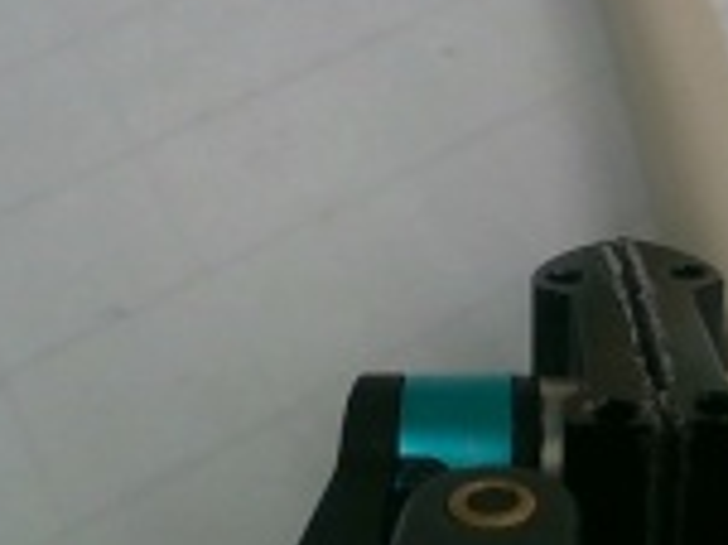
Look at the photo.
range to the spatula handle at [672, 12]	12.9 cm
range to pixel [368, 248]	12.0 cm
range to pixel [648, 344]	8.0 cm
